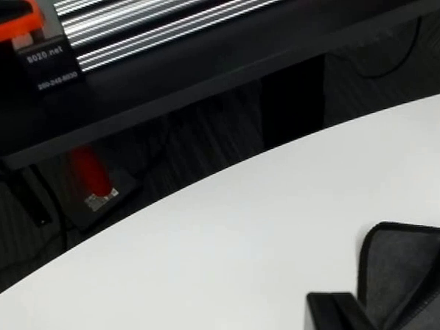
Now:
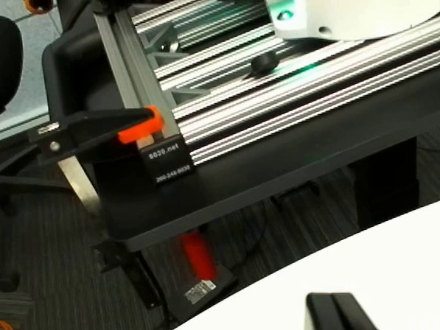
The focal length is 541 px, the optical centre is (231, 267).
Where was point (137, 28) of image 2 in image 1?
out of view
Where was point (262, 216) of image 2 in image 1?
[166, 119]
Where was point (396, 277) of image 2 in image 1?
[296, 202]
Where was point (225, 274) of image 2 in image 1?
[127, 180]
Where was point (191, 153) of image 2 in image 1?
[79, 58]
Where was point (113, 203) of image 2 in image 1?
out of view
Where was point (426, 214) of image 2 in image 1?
[333, 136]
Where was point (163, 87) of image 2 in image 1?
out of view
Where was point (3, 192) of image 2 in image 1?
out of view
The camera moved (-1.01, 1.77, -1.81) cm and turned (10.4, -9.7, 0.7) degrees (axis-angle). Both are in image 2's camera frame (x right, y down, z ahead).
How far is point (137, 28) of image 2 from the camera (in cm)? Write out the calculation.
Match in image 1: out of view, so can't triangulate
Estimated depth ≈ 59.1 cm
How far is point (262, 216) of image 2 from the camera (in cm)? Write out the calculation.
Match in image 1: (166, 119)
Lens distortion: small
With the camera's turn undone = (166, 119) rotated by (-10.4, 9.7, -0.7) degrees = (258, 222)
Shift in y = 222 − 216 = 6 px, too small to triangulate
Estimated depth ≈ 156.1 cm
